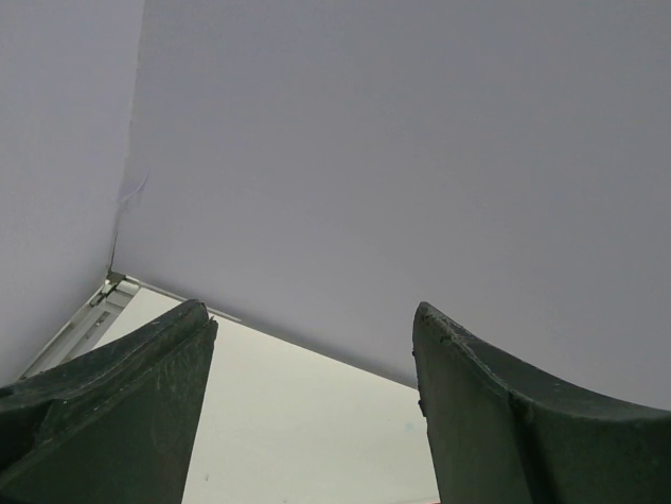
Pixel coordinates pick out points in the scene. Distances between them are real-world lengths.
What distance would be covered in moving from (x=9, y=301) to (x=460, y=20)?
0.54 meters

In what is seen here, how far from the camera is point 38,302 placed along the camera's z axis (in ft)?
1.71

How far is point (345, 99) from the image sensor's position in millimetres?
515

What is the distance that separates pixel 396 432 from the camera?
64.2cm

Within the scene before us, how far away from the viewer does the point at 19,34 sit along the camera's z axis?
33.3cm

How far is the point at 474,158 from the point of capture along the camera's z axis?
526 millimetres

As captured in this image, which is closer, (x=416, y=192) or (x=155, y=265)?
(x=416, y=192)

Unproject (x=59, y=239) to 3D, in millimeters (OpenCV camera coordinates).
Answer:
(-315, -15, 515)

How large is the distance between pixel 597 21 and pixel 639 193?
0.639 feet

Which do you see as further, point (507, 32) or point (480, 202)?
point (480, 202)

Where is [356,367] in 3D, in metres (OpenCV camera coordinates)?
(0.033, 0.180, 0.714)

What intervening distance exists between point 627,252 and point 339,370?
0.41 m

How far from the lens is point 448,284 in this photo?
62.1 cm

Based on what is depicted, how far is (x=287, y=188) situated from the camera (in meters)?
0.58

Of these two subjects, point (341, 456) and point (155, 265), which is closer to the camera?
point (341, 456)

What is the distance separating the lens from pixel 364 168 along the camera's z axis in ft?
1.82

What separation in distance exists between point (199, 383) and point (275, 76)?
0.45m

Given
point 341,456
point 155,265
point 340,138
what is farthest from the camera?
point 155,265

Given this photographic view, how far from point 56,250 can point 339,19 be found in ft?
1.33

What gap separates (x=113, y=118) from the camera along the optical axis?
52.9 cm

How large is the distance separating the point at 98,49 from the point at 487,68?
38.9cm

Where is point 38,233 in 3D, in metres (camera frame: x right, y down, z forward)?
(-0.305, -0.019, 0.463)

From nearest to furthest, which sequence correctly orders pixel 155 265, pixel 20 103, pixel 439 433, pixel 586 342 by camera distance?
1. pixel 439 433
2. pixel 20 103
3. pixel 586 342
4. pixel 155 265
